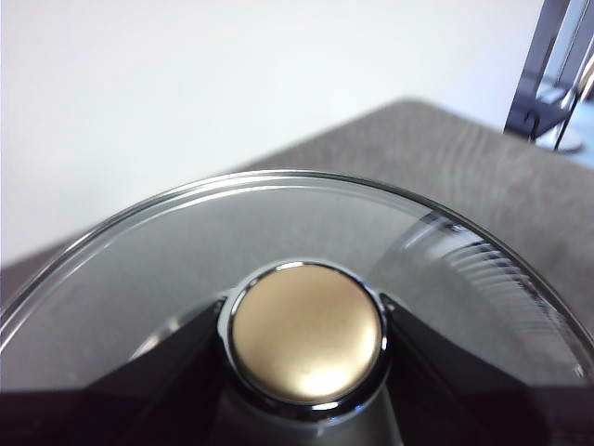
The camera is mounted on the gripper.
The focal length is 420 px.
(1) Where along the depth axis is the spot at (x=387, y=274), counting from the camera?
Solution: about 0.18 m
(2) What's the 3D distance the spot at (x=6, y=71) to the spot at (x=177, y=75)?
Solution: about 0.22 m
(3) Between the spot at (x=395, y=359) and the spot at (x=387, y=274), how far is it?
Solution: about 0.07 m
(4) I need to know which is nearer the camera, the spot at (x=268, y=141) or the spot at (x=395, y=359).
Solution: the spot at (x=395, y=359)
